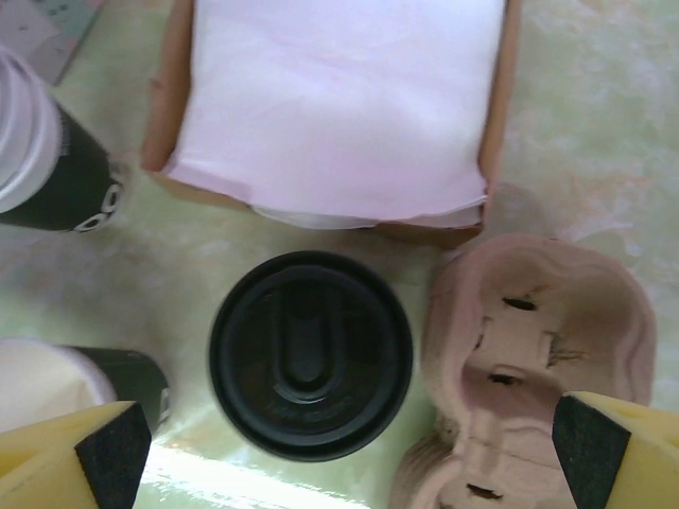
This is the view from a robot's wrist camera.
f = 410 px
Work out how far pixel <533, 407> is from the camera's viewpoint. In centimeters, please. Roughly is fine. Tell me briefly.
Seen from the camera, pixel <533, 407> lies at a depth of 21 cm.

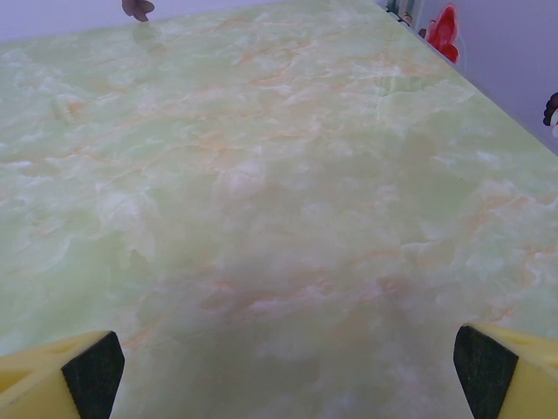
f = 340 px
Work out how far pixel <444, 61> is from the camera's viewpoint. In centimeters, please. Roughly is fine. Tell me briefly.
Seen from the camera, pixel <444, 61> lies at a depth of 30 cm.

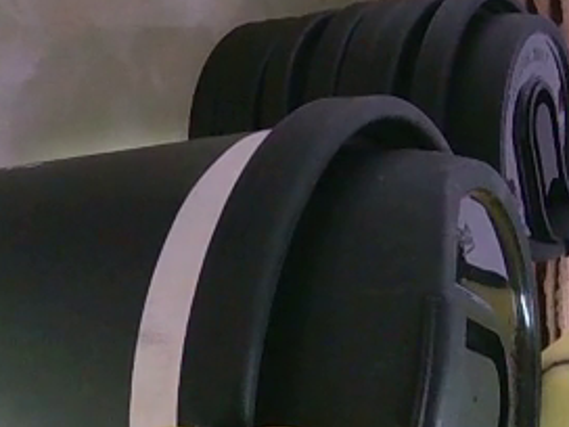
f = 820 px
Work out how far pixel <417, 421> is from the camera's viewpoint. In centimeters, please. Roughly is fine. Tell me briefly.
Seen from the camera, pixel <417, 421> lies at a depth of 10 cm.

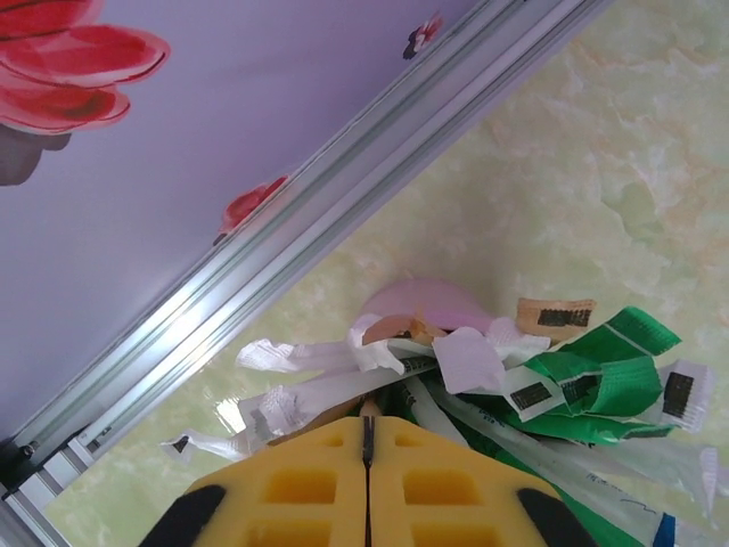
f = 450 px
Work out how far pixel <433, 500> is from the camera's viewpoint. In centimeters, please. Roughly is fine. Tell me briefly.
Seen from the camera, pixel <433, 500> lies at a depth of 7 cm.

